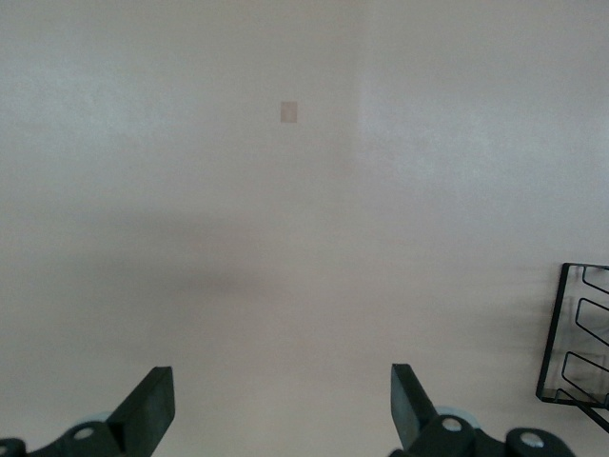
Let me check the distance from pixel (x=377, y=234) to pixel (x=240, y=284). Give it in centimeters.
22.5

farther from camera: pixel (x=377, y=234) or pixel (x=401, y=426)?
pixel (x=377, y=234)

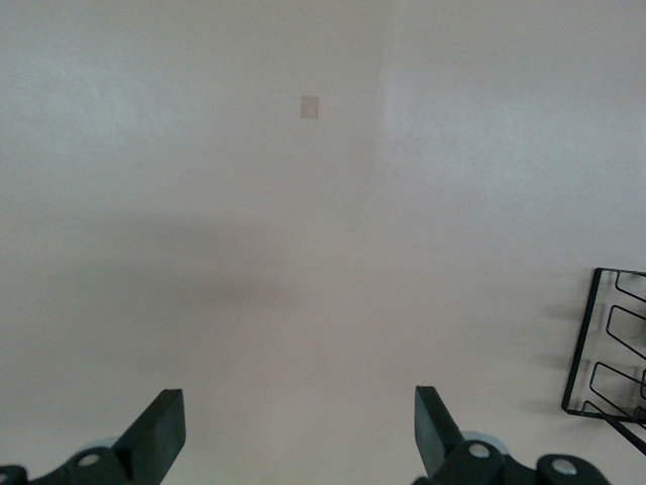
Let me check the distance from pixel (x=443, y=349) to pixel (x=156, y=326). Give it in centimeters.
43.5

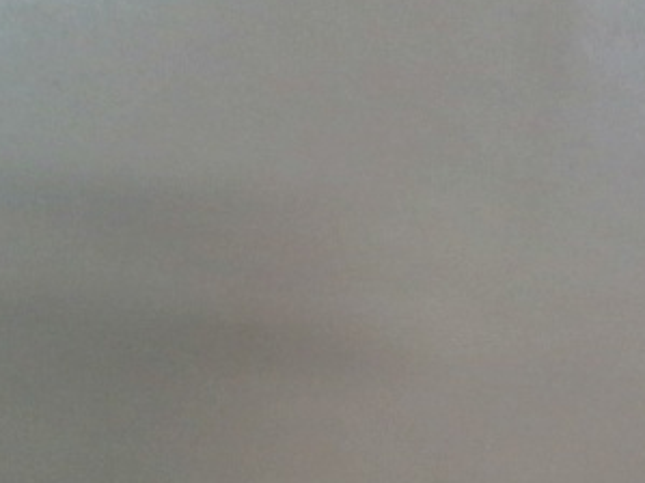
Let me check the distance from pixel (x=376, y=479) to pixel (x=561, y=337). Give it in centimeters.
16.4

